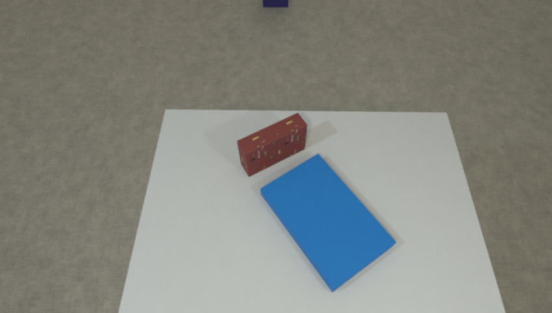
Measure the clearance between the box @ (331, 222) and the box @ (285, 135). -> Around 0.034 m
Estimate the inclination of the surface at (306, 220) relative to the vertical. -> Around 90°
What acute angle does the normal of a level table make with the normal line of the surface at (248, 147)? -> Around 0°
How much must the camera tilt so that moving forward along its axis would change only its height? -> Around 32°
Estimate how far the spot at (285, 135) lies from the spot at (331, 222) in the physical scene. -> Around 0.174 m
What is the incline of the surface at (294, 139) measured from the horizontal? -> Around 90°
